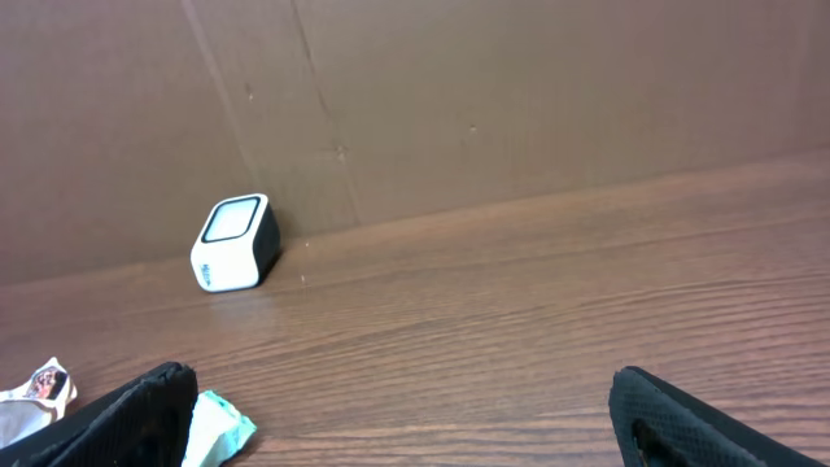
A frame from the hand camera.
gripper lateral delta to the teal packet: Left by 137 mm.
vertical aim offset for the teal packet, gripper frame: Down by 185 mm.
the teal packet distance along gripper axis: 144 mm.
